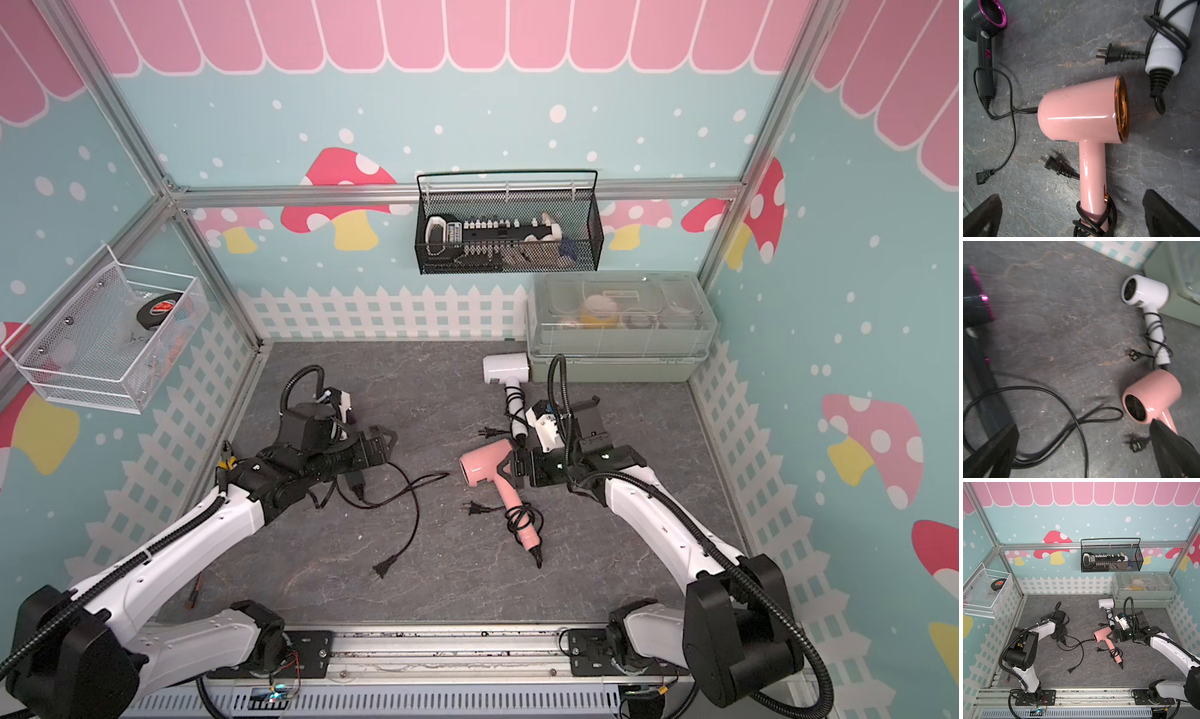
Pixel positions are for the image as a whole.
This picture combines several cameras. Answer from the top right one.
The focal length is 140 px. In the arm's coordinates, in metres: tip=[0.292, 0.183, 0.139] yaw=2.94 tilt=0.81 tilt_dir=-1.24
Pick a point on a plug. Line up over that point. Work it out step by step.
Plug: at (1054, 165)
Going straight down, the gripper lands at: (1106, 183)
Error right in the image ≈ -0.087 m
Error up in the image ≈ 0.017 m
Image right, in the arm's axes = (cos(yaw), sin(yaw)) = (cos(2.94), sin(2.94)) = (-0.980, 0.200)
Image up, in the arm's axes = (-sin(yaw), cos(yaw)) = (-0.200, -0.980)
Move = error right × image right + error up × image up = -0.087 × (-0.980, 0.200) + 0.017 × (-0.200, -0.980) = (0.082, -0.034) m
Goal = tip + move = (0.292, 0.183) + (0.082, -0.034) = (0.374, 0.149) m
Length of the move = √(0.082² + (-0.034)²) = 0.089 m
Lined up to begin with (within 0.02 m)? 0.089 ≥ 0.02, so no
